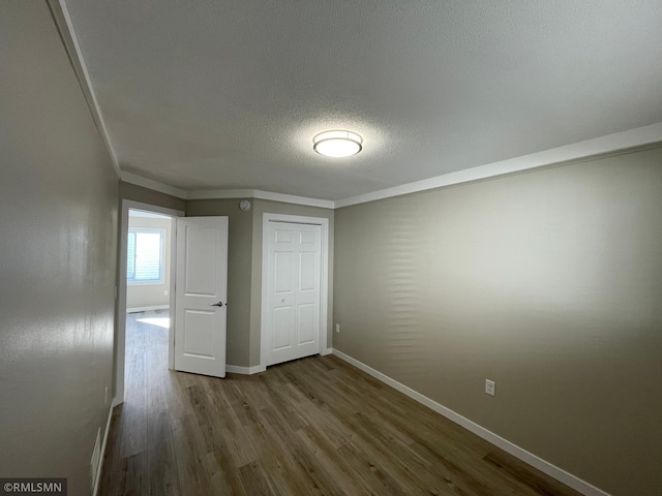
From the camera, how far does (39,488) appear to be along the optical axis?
78cm

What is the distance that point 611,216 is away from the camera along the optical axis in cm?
173

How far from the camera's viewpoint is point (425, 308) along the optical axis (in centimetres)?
284

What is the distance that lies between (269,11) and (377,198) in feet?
8.65

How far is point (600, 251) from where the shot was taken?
1.77 m

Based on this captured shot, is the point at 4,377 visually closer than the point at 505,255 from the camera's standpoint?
Yes

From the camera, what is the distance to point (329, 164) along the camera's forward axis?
7.93 feet

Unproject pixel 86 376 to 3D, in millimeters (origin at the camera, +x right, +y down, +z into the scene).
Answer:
(-1274, 671, 1371)

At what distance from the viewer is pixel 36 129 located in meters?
0.74

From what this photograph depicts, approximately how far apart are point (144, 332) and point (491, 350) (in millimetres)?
5564

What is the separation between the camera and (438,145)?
196 cm

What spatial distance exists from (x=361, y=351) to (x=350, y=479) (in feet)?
5.94

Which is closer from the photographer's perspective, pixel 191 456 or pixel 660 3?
pixel 660 3

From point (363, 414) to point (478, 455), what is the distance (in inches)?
38.7

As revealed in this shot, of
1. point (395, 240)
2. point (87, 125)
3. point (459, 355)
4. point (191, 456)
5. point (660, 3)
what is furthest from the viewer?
point (395, 240)

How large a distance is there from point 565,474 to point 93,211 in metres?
3.53

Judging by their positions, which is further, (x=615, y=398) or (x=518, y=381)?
(x=518, y=381)

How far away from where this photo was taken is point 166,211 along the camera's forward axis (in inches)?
125

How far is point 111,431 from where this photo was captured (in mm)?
2254

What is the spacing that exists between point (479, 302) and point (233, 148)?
8.20 ft

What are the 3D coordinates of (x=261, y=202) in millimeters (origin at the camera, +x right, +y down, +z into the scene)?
(-920, -607, 3469)

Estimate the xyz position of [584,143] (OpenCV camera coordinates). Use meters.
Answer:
(1.74, -0.72, 1.80)

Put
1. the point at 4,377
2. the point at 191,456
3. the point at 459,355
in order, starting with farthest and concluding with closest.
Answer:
the point at 459,355
the point at 191,456
the point at 4,377
